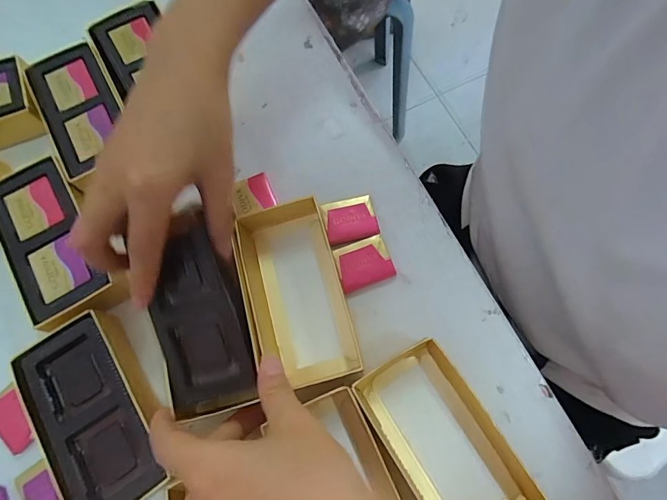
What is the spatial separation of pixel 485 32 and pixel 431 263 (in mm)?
1168

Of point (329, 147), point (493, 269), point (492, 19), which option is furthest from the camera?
point (492, 19)

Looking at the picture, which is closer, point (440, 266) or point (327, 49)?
point (440, 266)

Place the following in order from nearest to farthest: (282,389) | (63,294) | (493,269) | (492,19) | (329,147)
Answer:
(282,389) < (63,294) < (329,147) < (493,269) < (492,19)

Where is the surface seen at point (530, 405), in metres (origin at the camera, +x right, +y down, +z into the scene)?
(0.126, 0.100, 0.262)

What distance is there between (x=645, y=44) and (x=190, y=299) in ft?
0.86

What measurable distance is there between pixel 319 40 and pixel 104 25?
0.565 feet

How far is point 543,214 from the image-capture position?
274 millimetres

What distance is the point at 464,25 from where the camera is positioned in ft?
4.16

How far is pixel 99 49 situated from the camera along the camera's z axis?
32.5 cm

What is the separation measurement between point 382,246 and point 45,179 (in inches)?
9.54

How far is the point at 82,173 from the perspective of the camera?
28.8 centimetres

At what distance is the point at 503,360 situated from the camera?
26.9cm

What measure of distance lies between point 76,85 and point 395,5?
2.053ft

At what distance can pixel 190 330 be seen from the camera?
0.803 ft

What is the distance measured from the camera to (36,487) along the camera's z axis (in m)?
0.25

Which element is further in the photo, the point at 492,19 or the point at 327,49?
the point at 492,19

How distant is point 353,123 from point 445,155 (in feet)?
2.99

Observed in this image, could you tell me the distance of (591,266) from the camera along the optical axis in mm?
252

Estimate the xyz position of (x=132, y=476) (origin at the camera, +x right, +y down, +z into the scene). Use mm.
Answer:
(-115, 130, 235)

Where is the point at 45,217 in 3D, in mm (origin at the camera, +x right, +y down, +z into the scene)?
(-197, -22, 280)

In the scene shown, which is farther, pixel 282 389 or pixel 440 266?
pixel 440 266

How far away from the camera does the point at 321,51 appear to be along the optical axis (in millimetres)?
351
